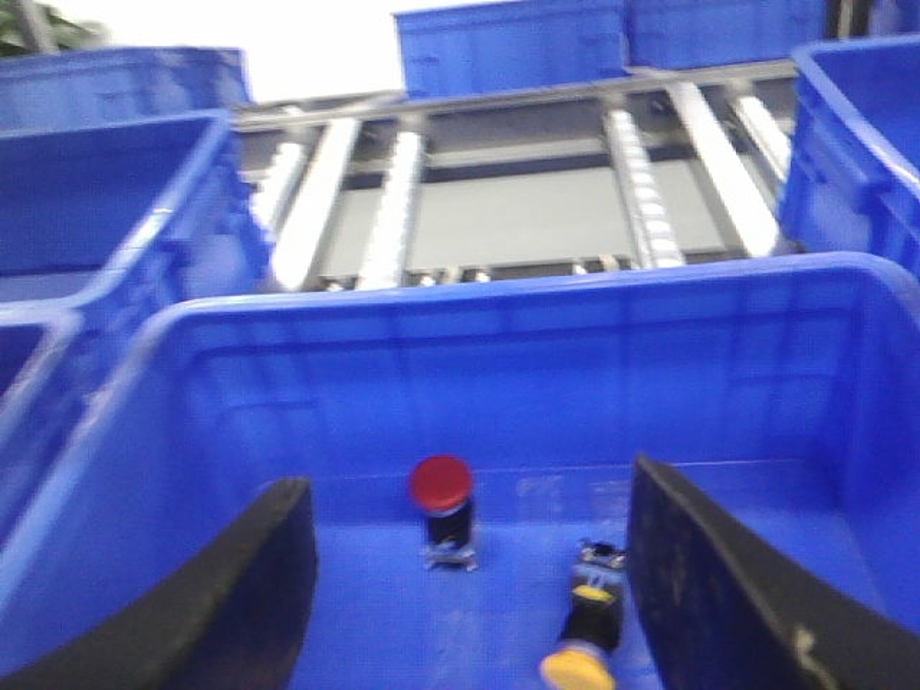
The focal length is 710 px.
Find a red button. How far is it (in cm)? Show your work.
Pixel: (442, 477)
Edges: (410, 483), (472, 483)
Size in pixels = 472 - 410 = 62 px
Actual size: about 3.6 cm
Depth = focal length * actual size / size in pixels = 710 * 3.6 / 62 = 41.2 cm
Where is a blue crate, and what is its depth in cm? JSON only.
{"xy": [765, 374], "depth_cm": 43.7}
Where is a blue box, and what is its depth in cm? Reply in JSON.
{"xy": [851, 197], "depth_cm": 52.9}
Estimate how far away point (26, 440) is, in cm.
38.3
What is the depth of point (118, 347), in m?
0.480
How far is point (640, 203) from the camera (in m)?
0.807
